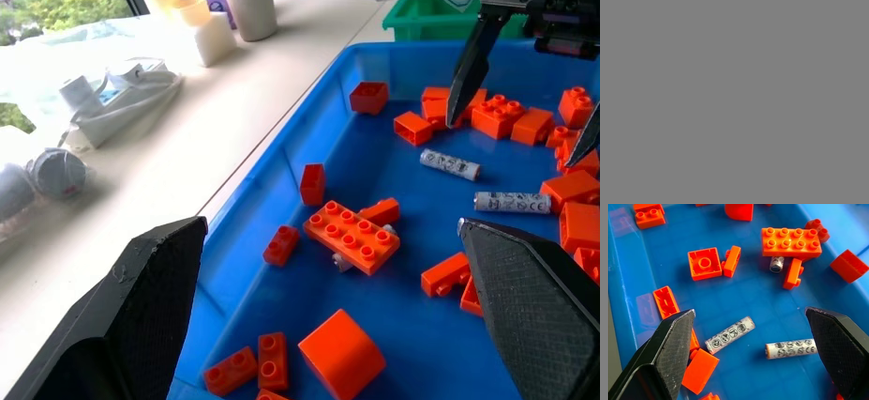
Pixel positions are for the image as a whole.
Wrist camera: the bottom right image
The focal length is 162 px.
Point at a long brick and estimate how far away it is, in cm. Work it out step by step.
Pixel: (791, 242)
Edges: (762, 241), (819, 243)
Size in the image = sqrt((819 - 762)^2 + (243 - 241)^2) = 57 px
Actual size ≈ 5.9 cm
Distance = focal length * actual size / size in the image = 162 * 5.9 / 57 = 16.8 cm
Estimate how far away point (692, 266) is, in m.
0.164
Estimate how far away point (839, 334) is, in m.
0.068
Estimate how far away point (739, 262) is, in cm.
18.2
